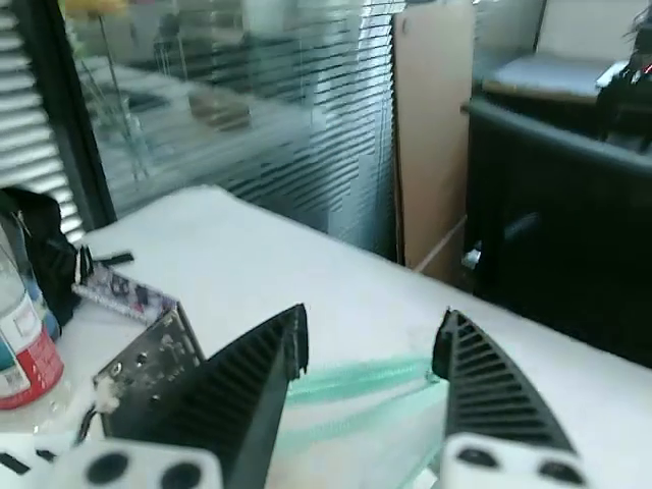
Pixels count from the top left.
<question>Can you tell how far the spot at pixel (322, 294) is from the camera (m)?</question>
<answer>The spot at pixel (322, 294) sits about 0.557 meters away.</answer>
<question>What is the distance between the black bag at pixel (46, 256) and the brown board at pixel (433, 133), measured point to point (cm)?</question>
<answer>Roughly 94.3 centimeters.</answer>
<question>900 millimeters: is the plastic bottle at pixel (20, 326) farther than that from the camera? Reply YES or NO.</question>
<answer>NO.</answer>
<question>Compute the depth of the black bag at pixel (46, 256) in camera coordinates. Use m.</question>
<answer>Close to 0.471 meters.</answer>
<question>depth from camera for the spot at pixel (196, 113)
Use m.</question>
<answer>0.787 meters from the camera.</answer>
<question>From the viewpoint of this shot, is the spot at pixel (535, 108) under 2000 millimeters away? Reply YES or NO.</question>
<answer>YES.</answer>
